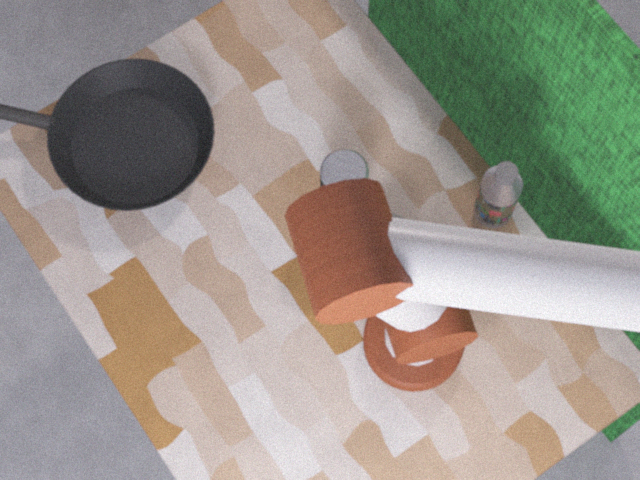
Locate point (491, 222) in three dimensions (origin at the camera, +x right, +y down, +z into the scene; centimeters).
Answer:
(24.2, -2.5, 170.2)

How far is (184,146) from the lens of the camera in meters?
1.76

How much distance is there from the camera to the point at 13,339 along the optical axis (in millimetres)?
2507

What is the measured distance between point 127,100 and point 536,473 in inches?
31.23

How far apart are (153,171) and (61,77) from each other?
1057 millimetres

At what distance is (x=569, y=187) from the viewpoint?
74.44 inches

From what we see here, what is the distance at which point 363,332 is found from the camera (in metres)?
1.67

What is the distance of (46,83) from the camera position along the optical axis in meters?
2.71

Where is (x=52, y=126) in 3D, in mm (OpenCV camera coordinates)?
(-384, -163, 1733)

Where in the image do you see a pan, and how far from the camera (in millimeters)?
[126,134], 1769 millimeters

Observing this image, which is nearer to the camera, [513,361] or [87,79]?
[513,361]

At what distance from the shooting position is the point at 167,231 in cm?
172.2

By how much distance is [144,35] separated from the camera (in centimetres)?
275.0

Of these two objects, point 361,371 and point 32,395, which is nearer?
point 361,371

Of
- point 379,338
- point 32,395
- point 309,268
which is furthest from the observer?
point 32,395

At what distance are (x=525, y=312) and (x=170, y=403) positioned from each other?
606mm

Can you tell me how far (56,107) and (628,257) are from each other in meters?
0.89

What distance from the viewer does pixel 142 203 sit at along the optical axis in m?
1.73
